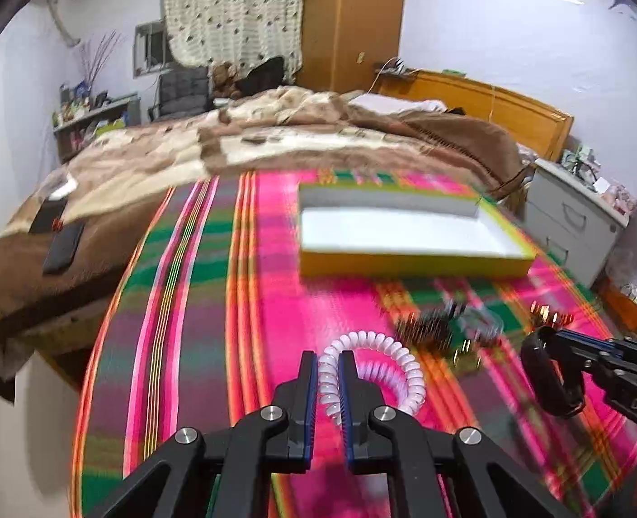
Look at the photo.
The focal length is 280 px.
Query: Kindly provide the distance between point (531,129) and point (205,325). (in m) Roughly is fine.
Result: roughly 1.50 meters
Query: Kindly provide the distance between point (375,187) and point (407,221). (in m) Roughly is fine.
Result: roughly 0.06 meters
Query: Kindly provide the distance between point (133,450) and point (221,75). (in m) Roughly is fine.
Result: roughly 2.58 meters
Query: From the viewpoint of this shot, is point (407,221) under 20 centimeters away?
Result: no
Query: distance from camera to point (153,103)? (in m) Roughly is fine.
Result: roughly 1.88 meters
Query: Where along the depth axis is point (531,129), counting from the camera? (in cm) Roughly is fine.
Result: roughly 94 centimeters
